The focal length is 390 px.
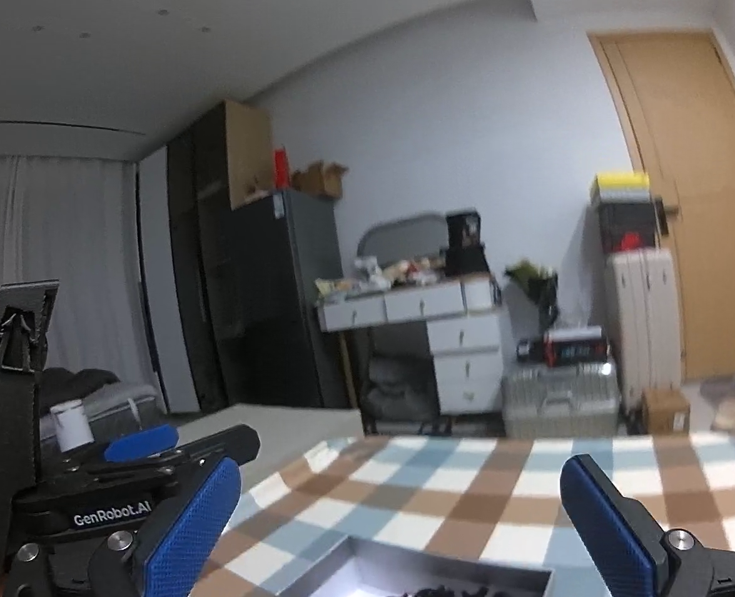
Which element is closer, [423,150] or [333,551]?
[333,551]

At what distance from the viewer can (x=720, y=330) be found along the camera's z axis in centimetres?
144.8

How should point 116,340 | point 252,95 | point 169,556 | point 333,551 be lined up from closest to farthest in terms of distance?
point 169,556
point 333,551
point 252,95
point 116,340

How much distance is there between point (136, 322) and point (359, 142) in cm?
245.3

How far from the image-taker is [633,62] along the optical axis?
5.092ft

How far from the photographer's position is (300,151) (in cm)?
267.7

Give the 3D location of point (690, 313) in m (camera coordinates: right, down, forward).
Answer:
(1.738, 0.023, 1.550)

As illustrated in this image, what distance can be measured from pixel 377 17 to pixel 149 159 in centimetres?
222.9

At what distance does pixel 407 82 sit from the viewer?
7.356 ft

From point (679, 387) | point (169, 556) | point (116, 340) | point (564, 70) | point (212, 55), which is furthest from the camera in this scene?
point (116, 340)

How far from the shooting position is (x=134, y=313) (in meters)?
3.066

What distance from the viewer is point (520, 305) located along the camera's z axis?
1.961 meters

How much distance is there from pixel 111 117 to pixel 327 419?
2990mm

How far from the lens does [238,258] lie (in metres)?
2.366

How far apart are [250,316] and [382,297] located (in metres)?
0.934

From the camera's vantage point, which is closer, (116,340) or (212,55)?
(212,55)

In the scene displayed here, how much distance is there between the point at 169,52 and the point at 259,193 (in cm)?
121.4

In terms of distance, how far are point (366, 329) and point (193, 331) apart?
137.0 cm

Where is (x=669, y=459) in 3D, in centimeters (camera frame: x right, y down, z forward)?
(39.7, 20.2, 36.0)

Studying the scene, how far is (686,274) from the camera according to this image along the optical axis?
155.3cm

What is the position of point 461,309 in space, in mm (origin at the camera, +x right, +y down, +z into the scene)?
(425, 48, 1718)

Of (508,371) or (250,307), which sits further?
(250,307)

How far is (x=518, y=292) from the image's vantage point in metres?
1.956
